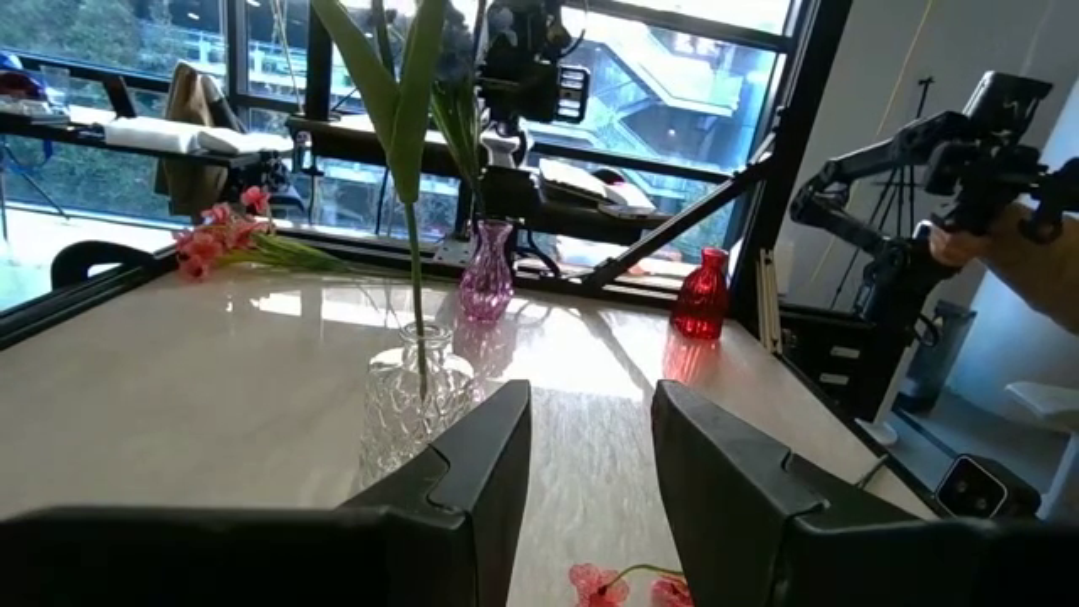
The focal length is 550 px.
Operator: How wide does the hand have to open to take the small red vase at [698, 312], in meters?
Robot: Around 0.06 m across.
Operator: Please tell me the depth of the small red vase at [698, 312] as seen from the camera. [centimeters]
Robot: Looks like 71 cm.
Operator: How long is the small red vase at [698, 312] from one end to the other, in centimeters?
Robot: 12 cm end to end.
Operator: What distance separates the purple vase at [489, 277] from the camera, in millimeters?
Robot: Looks like 618 mm.
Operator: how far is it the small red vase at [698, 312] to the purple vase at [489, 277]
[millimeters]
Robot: About 282 mm apart.
